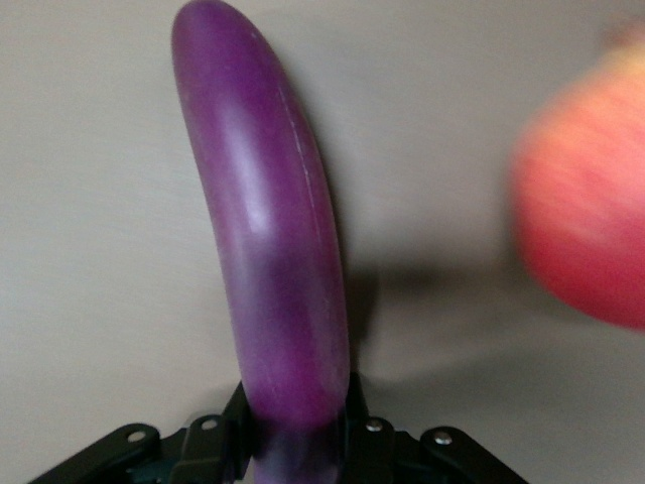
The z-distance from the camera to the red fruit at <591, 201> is 10 cm.
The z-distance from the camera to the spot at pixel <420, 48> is 14 cm.
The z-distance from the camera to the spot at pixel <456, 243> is 15 cm.
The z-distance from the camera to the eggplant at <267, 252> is 10 cm.
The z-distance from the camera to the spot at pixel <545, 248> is 11 cm.
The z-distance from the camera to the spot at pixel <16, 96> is 15 cm.
